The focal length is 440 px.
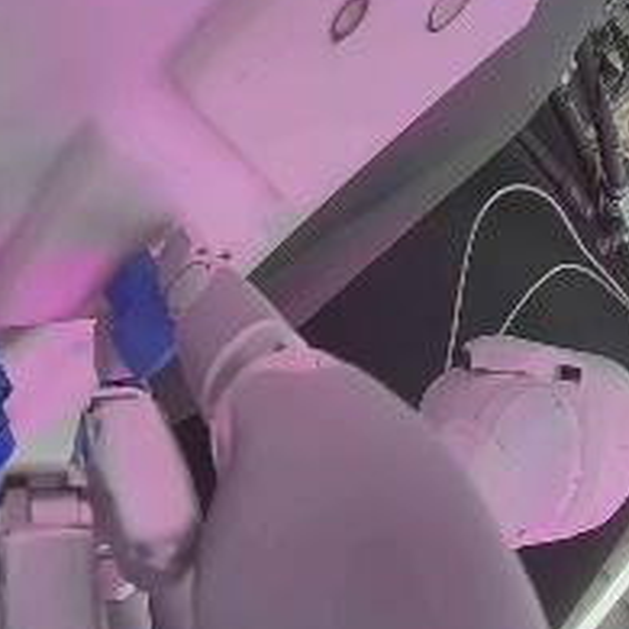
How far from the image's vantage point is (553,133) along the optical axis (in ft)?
2.353

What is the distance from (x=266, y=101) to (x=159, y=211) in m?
0.039

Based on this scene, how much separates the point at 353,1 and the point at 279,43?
23 millimetres

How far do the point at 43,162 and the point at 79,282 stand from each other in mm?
39

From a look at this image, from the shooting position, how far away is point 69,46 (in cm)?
6.5

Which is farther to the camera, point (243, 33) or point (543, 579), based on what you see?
point (543, 579)

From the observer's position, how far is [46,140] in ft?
0.251

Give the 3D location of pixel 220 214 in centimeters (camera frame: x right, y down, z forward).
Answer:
(-3.3, -2.9, 15.3)

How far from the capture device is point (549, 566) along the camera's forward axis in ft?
3.602

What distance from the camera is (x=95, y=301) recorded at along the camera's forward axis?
5.02 inches

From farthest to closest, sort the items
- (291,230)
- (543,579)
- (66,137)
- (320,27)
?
(543,579), (291,230), (320,27), (66,137)

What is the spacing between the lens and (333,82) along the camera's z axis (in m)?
0.130

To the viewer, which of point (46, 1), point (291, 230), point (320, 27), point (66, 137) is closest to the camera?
point (46, 1)

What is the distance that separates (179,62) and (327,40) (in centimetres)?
4.1

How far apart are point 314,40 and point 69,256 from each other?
0.077 m

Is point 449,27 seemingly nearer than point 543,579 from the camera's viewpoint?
Yes

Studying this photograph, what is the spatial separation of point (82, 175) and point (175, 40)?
0.031m

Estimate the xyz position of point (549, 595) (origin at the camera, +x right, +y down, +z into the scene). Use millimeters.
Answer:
(727, 615, 1089)

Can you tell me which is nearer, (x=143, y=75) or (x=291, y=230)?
(x=143, y=75)

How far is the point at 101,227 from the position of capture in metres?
0.103

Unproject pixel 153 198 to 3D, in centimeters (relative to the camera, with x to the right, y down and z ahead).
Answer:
(-4.3, -2.7, 11.4)

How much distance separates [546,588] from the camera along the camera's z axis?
1.086m

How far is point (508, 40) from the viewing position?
233 mm
